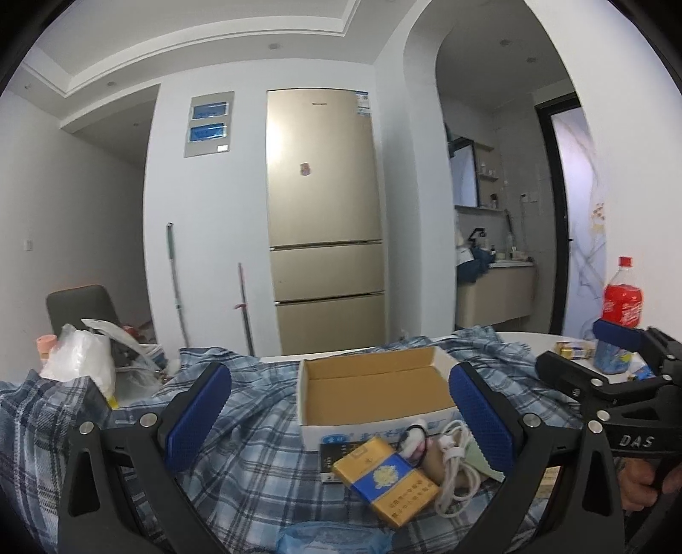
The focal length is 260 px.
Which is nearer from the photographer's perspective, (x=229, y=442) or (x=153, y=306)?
(x=229, y=442)

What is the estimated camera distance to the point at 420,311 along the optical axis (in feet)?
4.756

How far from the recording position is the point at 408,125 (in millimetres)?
1287

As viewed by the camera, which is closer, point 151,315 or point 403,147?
point 403,147

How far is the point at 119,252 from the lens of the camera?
2.424m

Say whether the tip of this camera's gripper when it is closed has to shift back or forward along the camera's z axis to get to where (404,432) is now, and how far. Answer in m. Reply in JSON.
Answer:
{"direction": "forward", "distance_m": 0.112}

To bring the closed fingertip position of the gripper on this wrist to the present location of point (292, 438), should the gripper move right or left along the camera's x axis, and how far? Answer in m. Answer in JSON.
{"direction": "left", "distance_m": 0.060}

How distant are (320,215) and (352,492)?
3.615 feet

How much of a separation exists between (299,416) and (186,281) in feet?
5.266

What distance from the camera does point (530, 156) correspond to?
1.563 m

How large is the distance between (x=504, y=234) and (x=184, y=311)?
264.2 cm

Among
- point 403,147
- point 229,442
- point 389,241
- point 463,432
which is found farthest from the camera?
point 389,241

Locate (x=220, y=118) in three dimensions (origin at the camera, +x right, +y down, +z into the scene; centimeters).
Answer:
(-83.6, -117.4, 139.5)

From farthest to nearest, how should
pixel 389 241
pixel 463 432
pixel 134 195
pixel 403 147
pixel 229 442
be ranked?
pixel 134 195 → pixel 389 241 → pixel 403 147 → pixel 229 442 → pixel 463 432

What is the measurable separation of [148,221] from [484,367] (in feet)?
6.427

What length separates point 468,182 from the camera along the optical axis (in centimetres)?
192.8

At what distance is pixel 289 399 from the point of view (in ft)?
1.214

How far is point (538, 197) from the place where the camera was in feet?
5.221

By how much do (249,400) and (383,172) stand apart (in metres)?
1.741

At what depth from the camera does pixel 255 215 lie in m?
1.567

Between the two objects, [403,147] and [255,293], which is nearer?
[403,147]

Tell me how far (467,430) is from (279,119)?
4.343 ft

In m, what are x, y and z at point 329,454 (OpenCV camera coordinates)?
(-0.011, 0.169, 0.228)

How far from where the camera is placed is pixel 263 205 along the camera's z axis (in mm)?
1568

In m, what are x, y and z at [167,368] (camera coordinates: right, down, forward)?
(-0.366, 0.170, 0.445)

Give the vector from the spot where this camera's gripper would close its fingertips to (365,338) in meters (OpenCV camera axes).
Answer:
(0.125, 0.219, 1.160)

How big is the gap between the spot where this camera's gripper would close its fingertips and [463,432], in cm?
18.8
